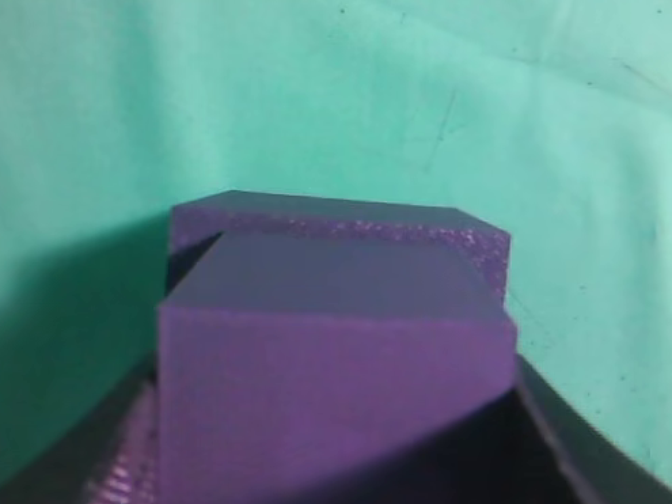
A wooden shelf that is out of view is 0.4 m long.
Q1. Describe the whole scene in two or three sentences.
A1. Two purple, angular shapes with flat, greyish tops sit close together, one in front of the other. Behind them is a wrinkled green cloth with small dark specks and faint marks. A dark shadow falls on the cloth at the left.

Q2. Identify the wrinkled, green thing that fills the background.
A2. It is a green cloth.

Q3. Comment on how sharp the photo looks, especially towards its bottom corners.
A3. The photo is somewhat soft overall, and the bottom corners are clearly blurred.

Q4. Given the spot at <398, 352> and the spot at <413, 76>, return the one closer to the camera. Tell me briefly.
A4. It's the spot at <398, 352>.

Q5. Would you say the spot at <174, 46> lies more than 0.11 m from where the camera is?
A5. yes

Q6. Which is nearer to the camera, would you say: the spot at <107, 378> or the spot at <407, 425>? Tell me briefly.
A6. The spot at <407, 425> sits closer.

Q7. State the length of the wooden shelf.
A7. The wooden shelf is 0.4 m long.

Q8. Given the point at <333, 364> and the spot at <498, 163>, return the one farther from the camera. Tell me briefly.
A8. Farther: the spot at <498, 163>

